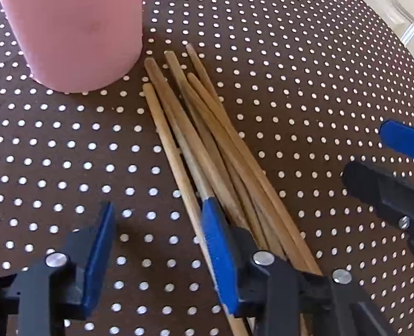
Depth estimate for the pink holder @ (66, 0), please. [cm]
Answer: about 8.2 centimeters
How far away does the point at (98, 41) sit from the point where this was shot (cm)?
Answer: about 11.3 centimeters
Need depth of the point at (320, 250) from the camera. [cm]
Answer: about 14.2 centimeters
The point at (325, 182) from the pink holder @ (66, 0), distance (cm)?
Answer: about 16.6 centimeters
